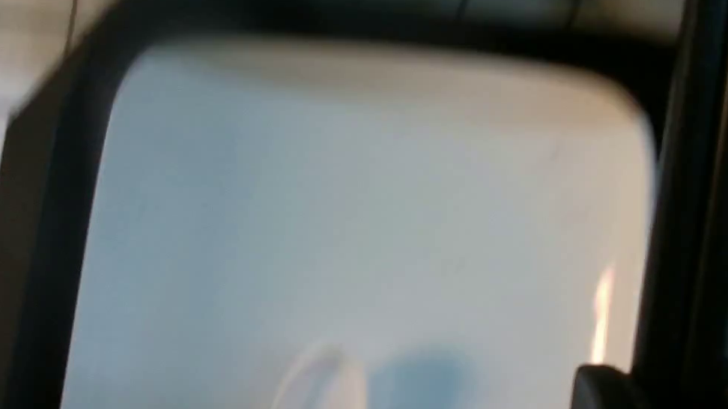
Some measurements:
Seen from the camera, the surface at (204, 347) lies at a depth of 296 mm.
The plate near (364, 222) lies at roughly 285 mm from the camera.
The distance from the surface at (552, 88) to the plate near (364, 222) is 93 mm.
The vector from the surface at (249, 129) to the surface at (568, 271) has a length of 146 mm.
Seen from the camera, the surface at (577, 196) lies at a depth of 265 mm.
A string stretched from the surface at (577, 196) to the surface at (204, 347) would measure 169 mm.
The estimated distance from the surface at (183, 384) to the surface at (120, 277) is 53 mm.
